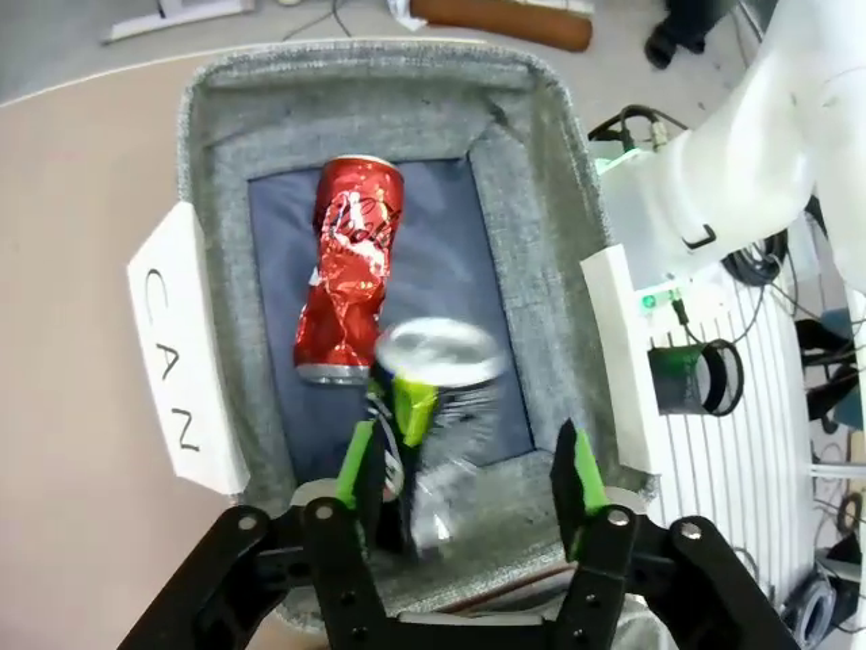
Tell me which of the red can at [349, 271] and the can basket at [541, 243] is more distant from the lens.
The can basket.
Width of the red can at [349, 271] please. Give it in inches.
1.6 inches.
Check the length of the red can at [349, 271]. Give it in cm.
12.9 centimeters.
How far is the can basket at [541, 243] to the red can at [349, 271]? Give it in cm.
13.5 centimeters.
